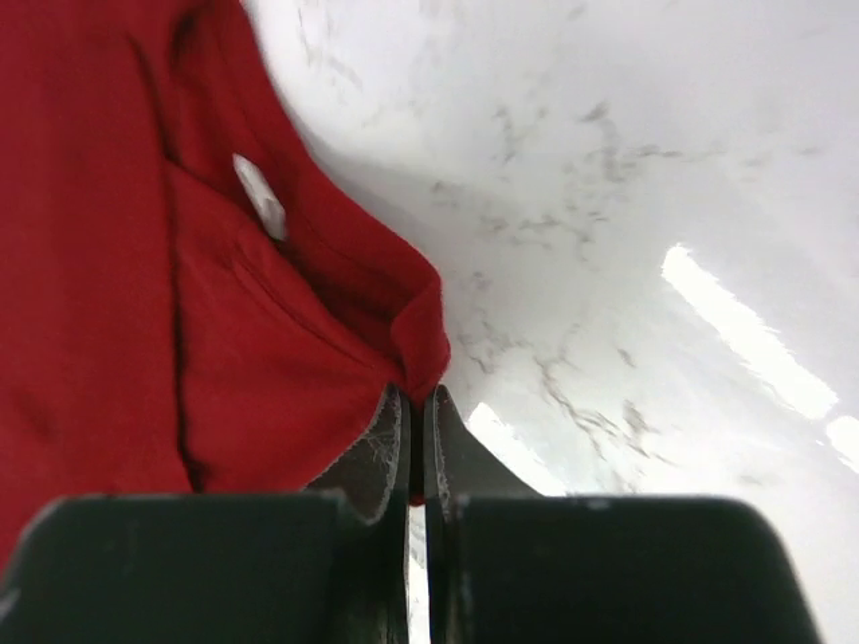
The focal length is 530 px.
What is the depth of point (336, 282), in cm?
19.2
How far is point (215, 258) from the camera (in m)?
0.20
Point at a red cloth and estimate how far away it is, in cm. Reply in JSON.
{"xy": [183, 356], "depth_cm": 21.6}
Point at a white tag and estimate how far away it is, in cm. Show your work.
Pixel: (263, 200)
Edges: (243, 157), (284, 237)
Size in the image = √((284 − 243)² + (237 − 157)²) = 90 px
Physical size ≈ 3.3 cm
Depth = focal length × physical size ÷ size in the image = 530 × 3.3 ÷ 90 = 19.4 cm
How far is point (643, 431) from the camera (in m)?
0.17
